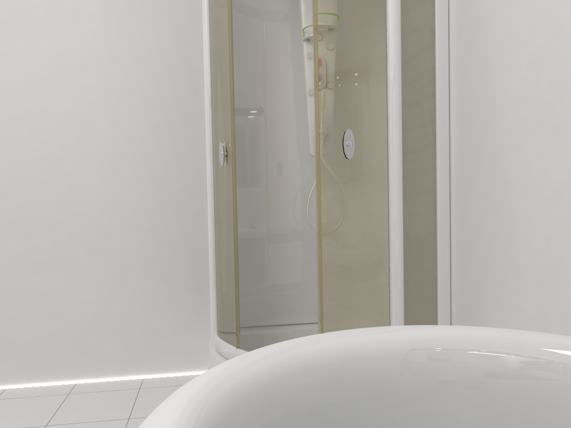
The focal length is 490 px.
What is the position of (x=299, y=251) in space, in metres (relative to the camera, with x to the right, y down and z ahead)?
(0.07, 0.20, 2.66)

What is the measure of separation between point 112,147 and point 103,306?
82 cm

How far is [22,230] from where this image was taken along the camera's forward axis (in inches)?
97.3

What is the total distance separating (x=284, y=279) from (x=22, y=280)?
132 centimetres

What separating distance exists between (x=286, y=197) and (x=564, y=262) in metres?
1.55

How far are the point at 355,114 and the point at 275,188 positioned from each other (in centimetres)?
93

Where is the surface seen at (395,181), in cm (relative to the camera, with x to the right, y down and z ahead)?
(40, -12, 179)

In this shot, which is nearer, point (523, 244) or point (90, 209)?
point (523, 244)

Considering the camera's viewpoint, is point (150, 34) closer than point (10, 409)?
No

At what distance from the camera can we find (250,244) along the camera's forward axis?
8.60 feet

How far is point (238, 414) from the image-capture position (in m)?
0.77

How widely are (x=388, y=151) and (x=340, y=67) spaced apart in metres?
0.35

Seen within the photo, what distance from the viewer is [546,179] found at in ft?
4.40

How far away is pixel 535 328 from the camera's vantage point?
1.40 meters

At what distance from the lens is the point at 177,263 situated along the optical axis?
259 cm

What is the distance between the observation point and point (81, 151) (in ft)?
8.20

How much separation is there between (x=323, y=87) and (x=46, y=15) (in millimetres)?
1570

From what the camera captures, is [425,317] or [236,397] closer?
[236,397]

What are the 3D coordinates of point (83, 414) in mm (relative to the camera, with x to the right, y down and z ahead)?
(-883, 878, 2159)

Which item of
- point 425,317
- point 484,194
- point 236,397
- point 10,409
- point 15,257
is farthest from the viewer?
point 15,257

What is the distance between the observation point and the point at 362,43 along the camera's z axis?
1.78 metres

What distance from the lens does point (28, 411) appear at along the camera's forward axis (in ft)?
7.24

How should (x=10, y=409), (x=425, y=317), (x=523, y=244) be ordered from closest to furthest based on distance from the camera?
(x=523, y=244) → (x=425, y=317) → (x=10, y=409)
